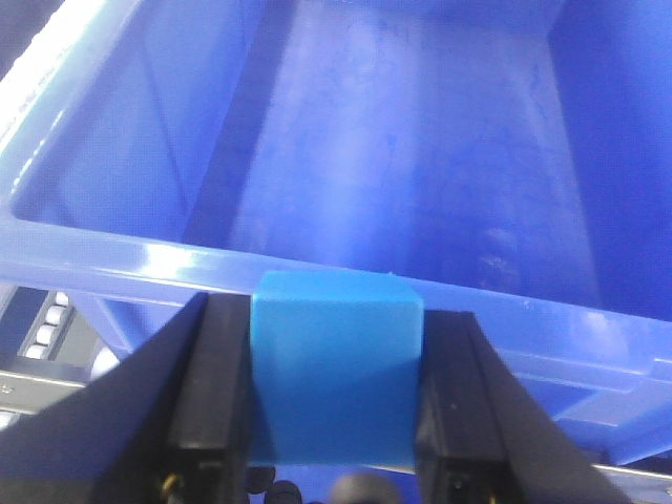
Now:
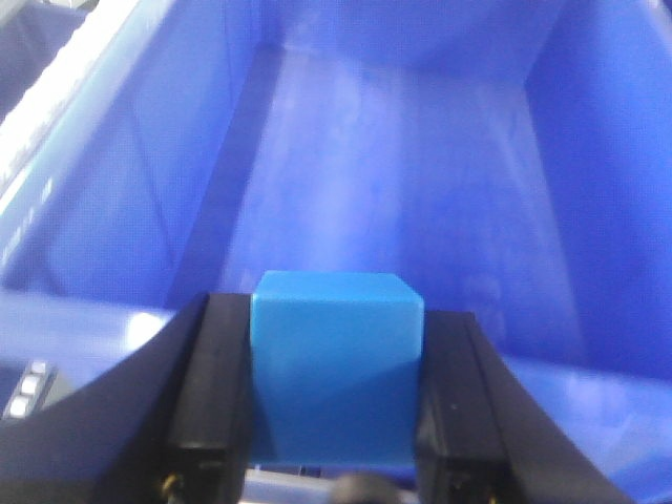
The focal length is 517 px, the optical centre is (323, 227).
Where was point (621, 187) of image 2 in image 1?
[648, 137]
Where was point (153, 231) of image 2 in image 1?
[166, 174]
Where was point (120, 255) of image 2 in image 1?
[133, 195]
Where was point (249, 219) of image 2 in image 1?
[262, 169]
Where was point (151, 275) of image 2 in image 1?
[164, 220]
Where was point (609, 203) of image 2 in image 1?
[635, 154]
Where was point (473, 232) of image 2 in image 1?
[490, 185]
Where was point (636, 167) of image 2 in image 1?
[666, 116]
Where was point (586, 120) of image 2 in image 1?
[613, 69]
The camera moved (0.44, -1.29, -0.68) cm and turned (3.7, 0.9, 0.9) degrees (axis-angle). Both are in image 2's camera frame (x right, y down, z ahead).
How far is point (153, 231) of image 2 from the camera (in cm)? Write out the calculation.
In image 1: (166, 174)
Lens distortion: small
Without the rotation = (166, 174) rotated by (-3.7, -0.9, -0.9) degrees = (157, 210)
Shift in y = 210 - 231 = -21 px
Pixels from centre = 210 - 227 = -17 px
Depth = (focal length * move down - pixels from centre * move ahead) / shift = (517 * (-1.29) - (-17) * (-0.68)) / (-21) = (-666.93 - 11.56) / (-21) = -678.49 / (-21) = 32.3 cm
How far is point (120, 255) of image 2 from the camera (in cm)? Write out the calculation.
In image 1: (133, 195)
Lens distortion: small
Without the rotation = (133, 195) rotated by (-3.7, -0.9, -0.9) degrees = (124, 231)
Shift in y = 231 - 255 = -24 px
Pixels from centre = 231 - 227 = 4 px
Depth = (focal length * move down - pixels from centre * move ahead) / shift = (517 * (-1.29) - 4 * (-0.68)) / (-24) = (-666.93 - (-2.72)) / (-24) = -664.21 / (-24) = 27.7 cm
